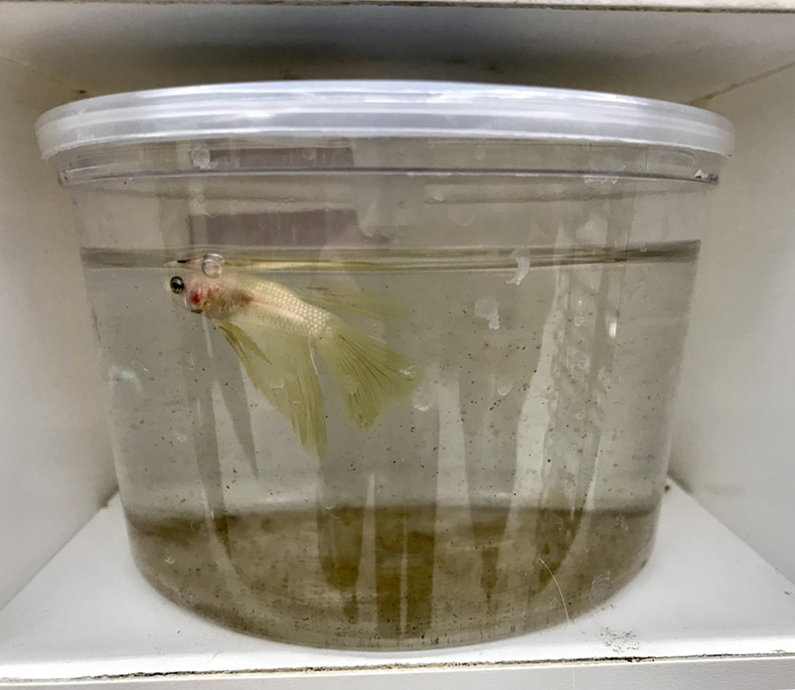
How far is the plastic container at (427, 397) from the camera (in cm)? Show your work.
Edge pixels: (39, 145), (733, 145)
Real size ≈ 12.2 cm
Apparent size = 733 - 39 = 694 px
Focal length ≈ 740 px
Depth = focal length * real size / apparent size = 740 * 12.2 / 694 = 13.0 cm
